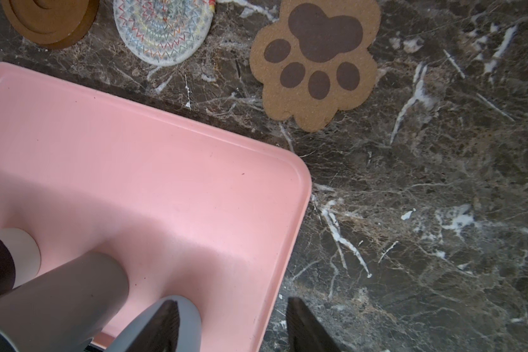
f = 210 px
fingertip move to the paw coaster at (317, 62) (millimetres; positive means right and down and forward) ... [78, -98, 167]
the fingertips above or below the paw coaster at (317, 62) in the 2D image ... below
